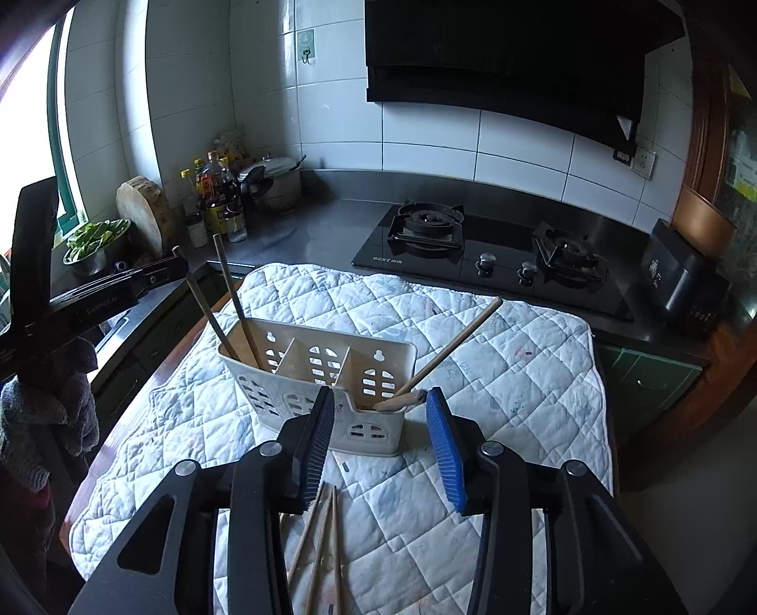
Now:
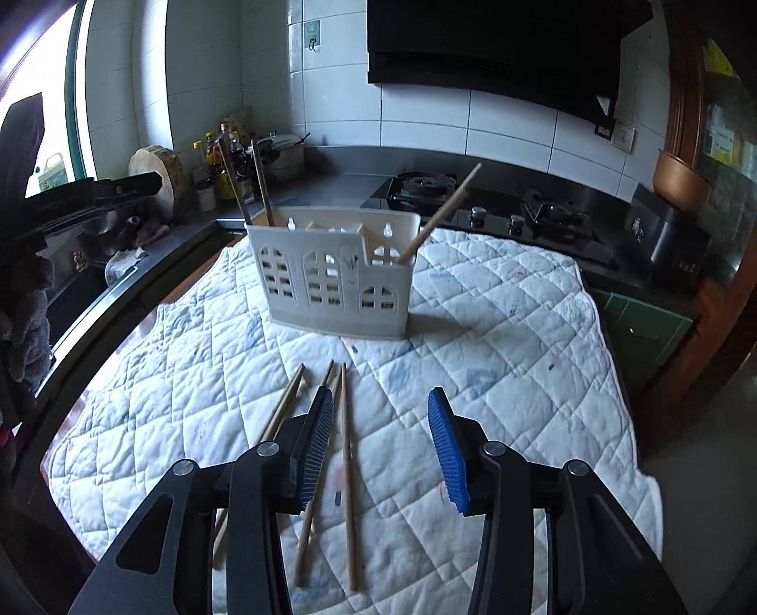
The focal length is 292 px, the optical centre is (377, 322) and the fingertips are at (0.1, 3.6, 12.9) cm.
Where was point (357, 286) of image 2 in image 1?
[344, 423]
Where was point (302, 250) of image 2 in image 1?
[282, 390]
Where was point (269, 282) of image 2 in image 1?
[253, 400]
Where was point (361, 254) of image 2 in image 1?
[346, 403]
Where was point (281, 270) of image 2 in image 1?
[263, 396]
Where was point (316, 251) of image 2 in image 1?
[297, 394]
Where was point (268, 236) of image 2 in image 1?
[245, 370]
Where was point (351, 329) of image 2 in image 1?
[342, 447]
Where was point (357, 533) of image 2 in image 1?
out of view
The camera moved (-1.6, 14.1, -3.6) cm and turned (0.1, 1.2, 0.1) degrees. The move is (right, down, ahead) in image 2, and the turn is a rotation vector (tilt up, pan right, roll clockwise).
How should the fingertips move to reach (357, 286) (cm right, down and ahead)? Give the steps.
Match in image 1: (344, 423)
Lens distortion: small
With the camera's turn undone = (344, 423) rotated by (-0.1, -1.2, -0.1) degrees = (338, 424)
Disparity in y = 424 − 286 = 138 px
Pixels from centre = 424 − 322 = 102 px
Depth = (focal length × move down − pixels from centre × move ahead) / disparity = (292 × 14.1 − 102 × (-3.6)) / 138 = (4117.2 − (-367.2)) / 138 = 4484.4 / 138 = 32.5 cm
Right of the camera = (x − centre x) × depth / focal length = (357 − 377) × 32.5 / 292 = -2.2 cm
Down from the camera = (y − centre y) × depth / focal length = (286 − 322) × 32.5 / 292 = -4.0 cm
Offset = (right, down, depth) − fingertips = (-2.2, -4.0, 32.5) − (0.1, 3.6, 12.9) = (-2.3, -7.6, 19.6) cm
Between the fingers? no
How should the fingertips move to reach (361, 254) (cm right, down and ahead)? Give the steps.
Match in image 1: (346, 403)
Lens distortion: small
With the camera's turn undone = (346, 403) rotated by (-0.1, -1.2, -0.1) degrees = (340, 404)
Disparity in y = 404 − 254 = 150 px
Pixels from centre = 404 − 322 = 82 px
Depth = (focal length × move down − pixels from centre × move ahead) / disparity = (292 × 14.1 − 82 × (-3.6)) / 150 = (4117.2 − (-295.2)) / 150 = 4412.4 / 150 = 29.4 cm
Right of the camera = (x − centre x) × depth / focal length = (361 − 377) × 29.4 / 292 = -1.6 cm
Down from the camera = (y − centre y) × depth / focal length = (254 − 322) × 29.4 / 292 = -6.8 cm
Offset = (right, down, depth) − fingertips = (-1.6, -6.8, 29.4) − (0.1, 3.6, 12.9) = (-1.7, -10.4, 16.5) cm
Between the fingers? no
